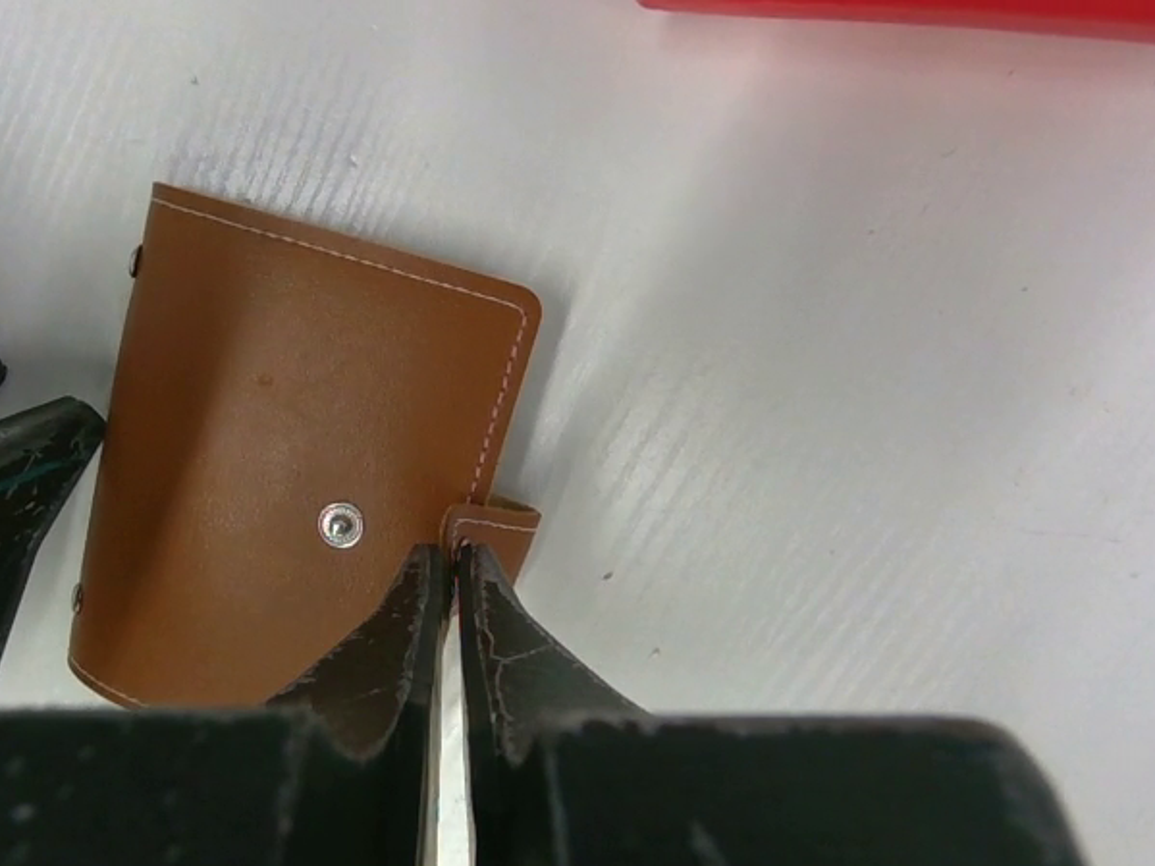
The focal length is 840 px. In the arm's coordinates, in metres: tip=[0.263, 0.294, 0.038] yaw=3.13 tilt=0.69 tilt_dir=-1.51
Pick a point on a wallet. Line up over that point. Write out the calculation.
Wallet: pixel (322, 355)
Where the gripper would land: (455, 534)
Error right in the image ≈ -0.025 m
Error up in the image ≈ 0.035 m
Image right, in the arm's axes = (cos(yaw), sin(yaw)) = (cos(3.13), sin(3.13)) = (-1.000, 0.012)
Image up, in the arm's axes = (-sin(yaw), cos(yaw)) = (-0.012, -1.000)
Move = error right * image right + error up * image up = -0.025 * (-1.000, 0.012) + 0.035 * (-0.012, -1.000) = (0.025, -0.035) m
Goal = tip + move = (0.263, 0.294) + (0.025, -0.035) = (0.288, 0.259) m
Length of the move = sqrt(0.025^2 + (-0.035)^2) = 0.043 m
Lined up before moving (within 0.02 m)? 0.043 >= 0.02, so no
